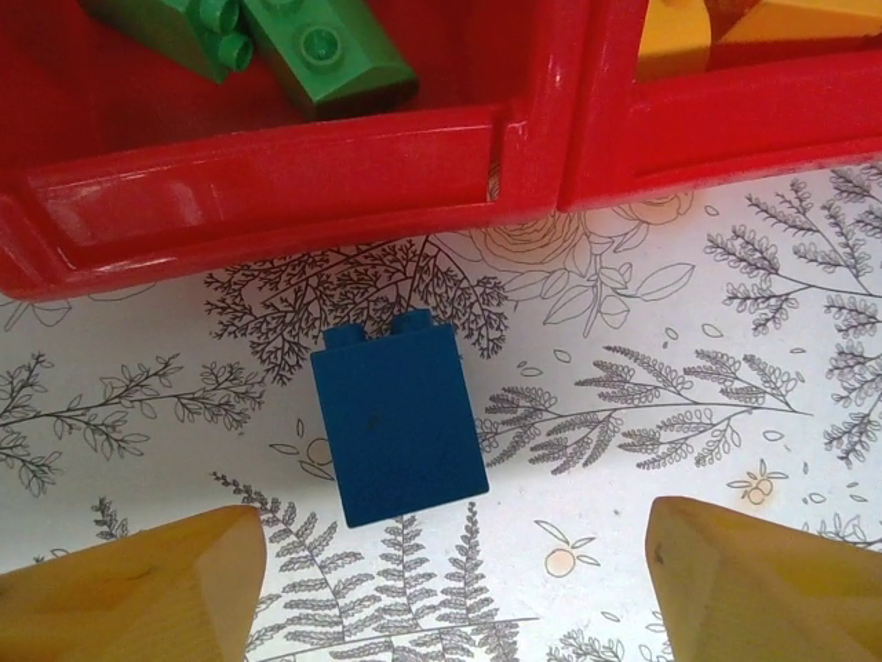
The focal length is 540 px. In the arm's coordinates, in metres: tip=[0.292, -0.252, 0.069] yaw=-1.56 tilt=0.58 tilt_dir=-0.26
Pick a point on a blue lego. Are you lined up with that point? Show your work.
Blue lego: pixel (393, 396)
Going straight down, the gripper lands at: (437, 501)
Error right in the image ~ -0.009 m
Error up in the image ~ 0.023 m
Image right, in the arm's axes = (cos(yaw), sin(yaw)) = (cos(-1.56), sin(-1.56)) = (0.011, -1.000)
Image up, in the arm's axes = (-sin(yaw), cos(yaw)) = (1.000, 0.011)
Move = error right * image right + error up * image up = -0.009 * (0.011, -1.000) + 0.023 * (1.000, 0.011) = (0.023, 0.009) m
New position = tip + move = (0.292, -0.252) + (0.023, 0.009) = (0.315, -0.243) m
Length of the move = sqrt(0.023**2 + 0.009**2) = 0.025 m
Lined up (within 0.02 m)? 0.025 >= 0.02, so no
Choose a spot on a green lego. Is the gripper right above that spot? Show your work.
Green lego: pixel (328, 51)
Going straight down, the gripper lands at: (437, 501)
Error right in the image ~ -0.023 m
Error up in the image ~ 0.099 m
Image right, in the arm's axes = (cos(yaw), sin(yaw)) = (cos(-1.56), sin(-1.56)) = (0.011, -1.000)
Image up, in the arm's axes = (-sin(yaw), cos(yaw)) = (1.000, 0.011)
Move = error right * image right + error up * image up = -0.023 * (0.011, -1.000) + 0.099 * (1.000, 0.011) = (0.099, 0.024) m
New position = tip + move = (0.292, -0.252) + (0.099, 0.024) = (0.391, -0.228) m
Length of the move = sqrt(0.099**2 + 0.024**2) = 0.102 m
Lined up (within 0.02 m)? 0.102 >= 0.02, so no
